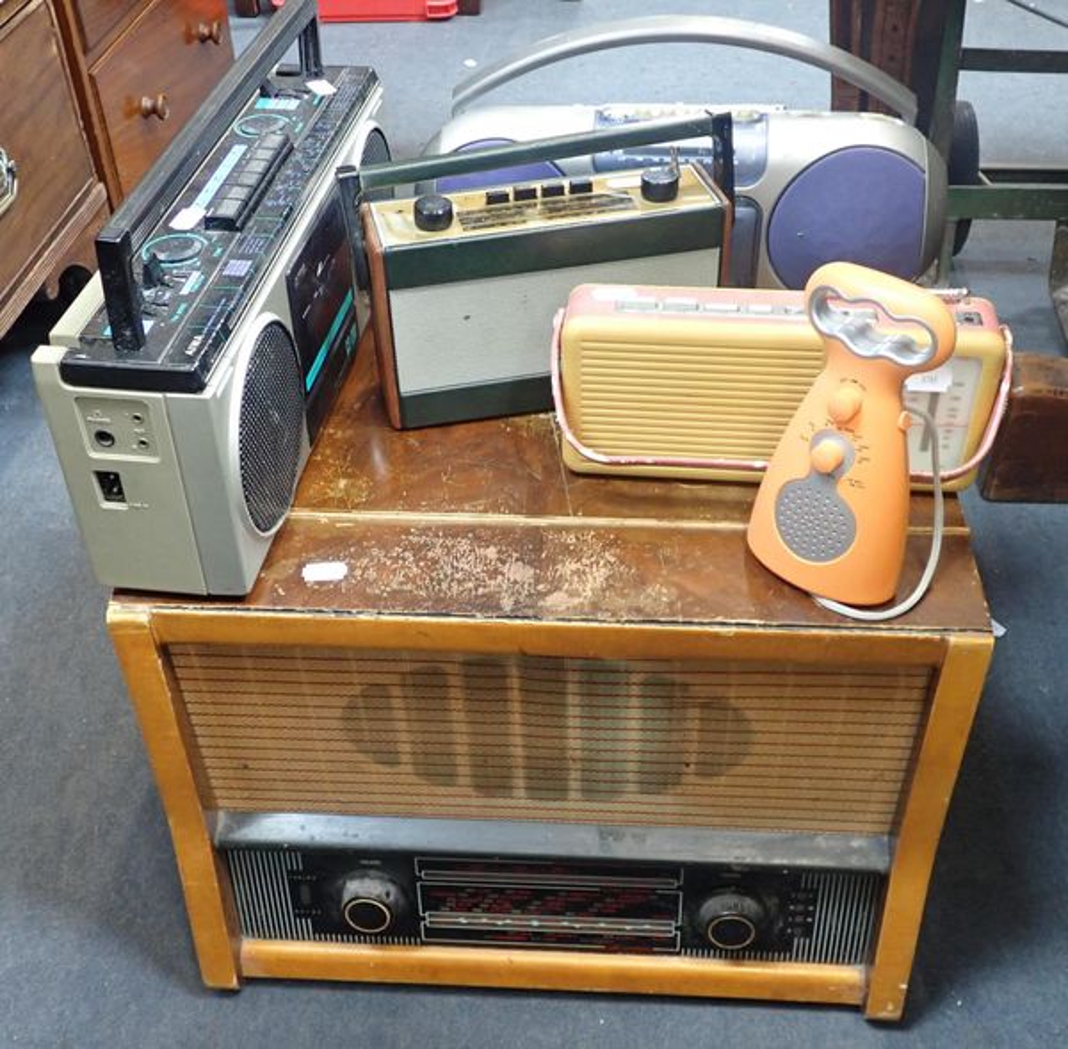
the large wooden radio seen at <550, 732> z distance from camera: 1.36 m.
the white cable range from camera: 1.30 m.
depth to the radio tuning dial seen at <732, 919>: 1.44 m.
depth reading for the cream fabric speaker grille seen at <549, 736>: 1.36 m.
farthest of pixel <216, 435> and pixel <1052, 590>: Pixel <1052, 590>.
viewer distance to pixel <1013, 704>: 1.77 m.
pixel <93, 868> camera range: 1.65 m.
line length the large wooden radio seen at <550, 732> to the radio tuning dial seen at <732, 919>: 0.21 m.
